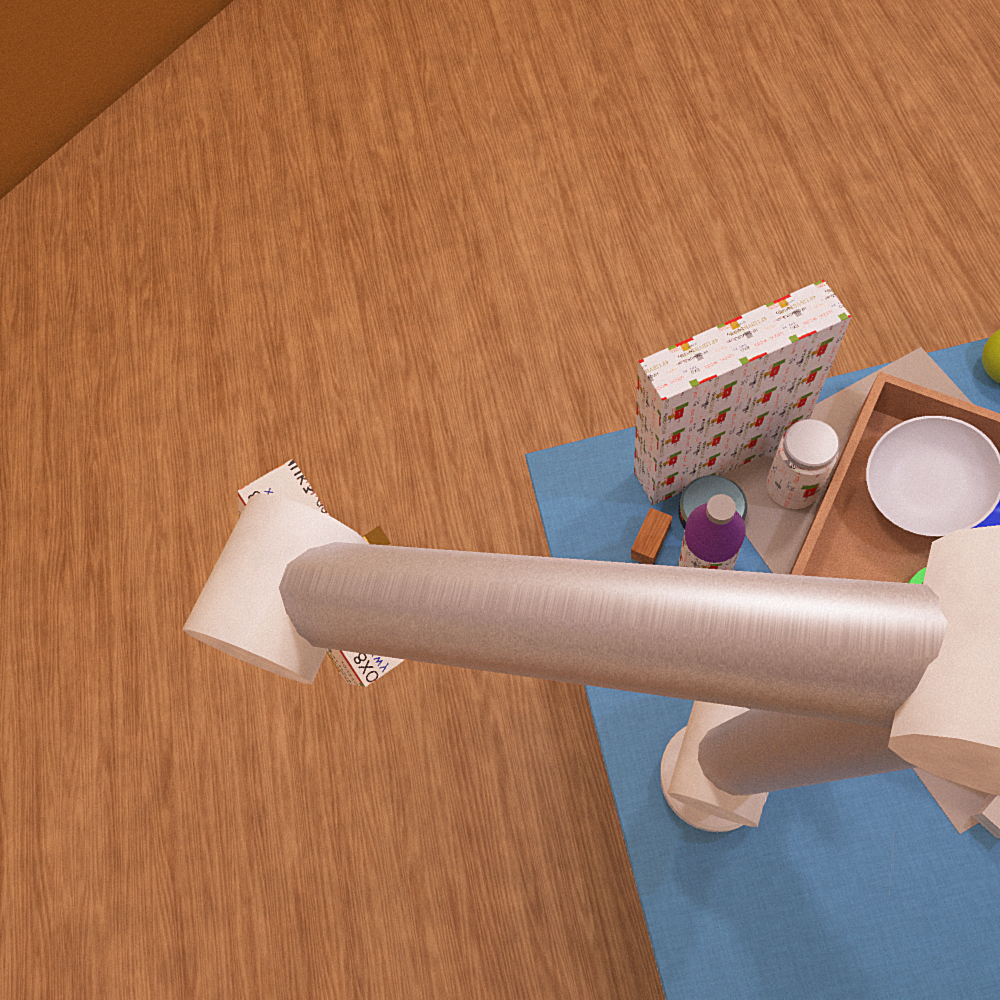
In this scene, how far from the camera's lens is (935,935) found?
3.154 feet

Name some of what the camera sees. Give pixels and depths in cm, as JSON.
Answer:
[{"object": "block", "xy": [651, 537], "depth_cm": 114.3}, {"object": "bowl", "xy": [934, 475], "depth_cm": 111.6}]

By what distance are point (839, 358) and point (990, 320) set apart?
346 mm

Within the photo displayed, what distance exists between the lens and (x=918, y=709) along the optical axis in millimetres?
396

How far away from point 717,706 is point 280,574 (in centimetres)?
51.8

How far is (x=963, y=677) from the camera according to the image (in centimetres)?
38.6

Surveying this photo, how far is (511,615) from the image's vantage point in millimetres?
499

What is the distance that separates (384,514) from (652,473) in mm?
990

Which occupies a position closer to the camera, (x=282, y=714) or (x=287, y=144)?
(x=282, y=714)

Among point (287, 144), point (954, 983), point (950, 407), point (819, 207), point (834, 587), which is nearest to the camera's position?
point (834, 587)

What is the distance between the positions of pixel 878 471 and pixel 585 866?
949 mm

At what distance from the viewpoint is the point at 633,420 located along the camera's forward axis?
2.018 meters

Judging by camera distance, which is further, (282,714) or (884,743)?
(282,714)

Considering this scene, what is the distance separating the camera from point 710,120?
2339 mm

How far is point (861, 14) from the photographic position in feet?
7.951

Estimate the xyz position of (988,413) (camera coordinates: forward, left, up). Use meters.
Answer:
(1.110, -0.604, 0.107)

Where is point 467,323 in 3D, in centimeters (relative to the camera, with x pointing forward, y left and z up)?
(217.7, 7.9, 42.8)

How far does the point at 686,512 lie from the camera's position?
1.148m
